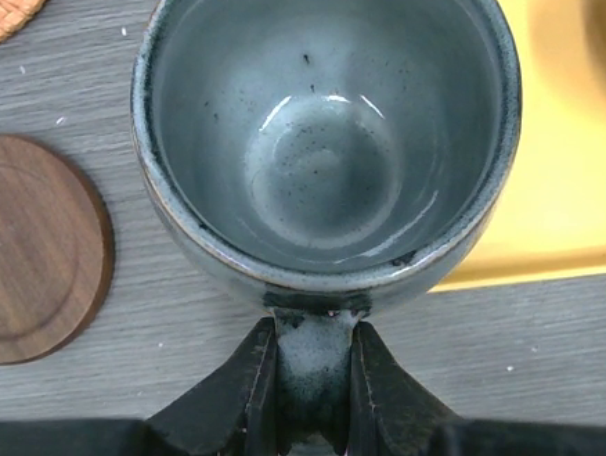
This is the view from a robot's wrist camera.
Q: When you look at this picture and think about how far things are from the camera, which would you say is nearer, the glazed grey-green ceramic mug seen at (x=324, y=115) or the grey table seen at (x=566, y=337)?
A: Looking at the glazed grey-green ceramic mug seen at (x=324, y=115) and the grey table seen at (x=566, y=337), the camera sits closer to the glazed grey-green ceramic mug.
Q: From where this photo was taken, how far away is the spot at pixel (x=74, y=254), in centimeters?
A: The spot at pixel (x=74, y=254) lies at roughly 21.0 cm from the camera.
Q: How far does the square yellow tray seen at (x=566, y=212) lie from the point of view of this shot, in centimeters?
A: The camera sees the square yellow tray seen at (x=566, y=212) at a depth of 20.2 cm.
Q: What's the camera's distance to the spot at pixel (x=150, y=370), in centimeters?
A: The z-distance from the camera to the spot at pixel (x=150, y=370) is 21.4 cm.
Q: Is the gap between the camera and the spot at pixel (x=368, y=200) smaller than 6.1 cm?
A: no
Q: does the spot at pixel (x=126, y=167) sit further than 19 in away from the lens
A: no
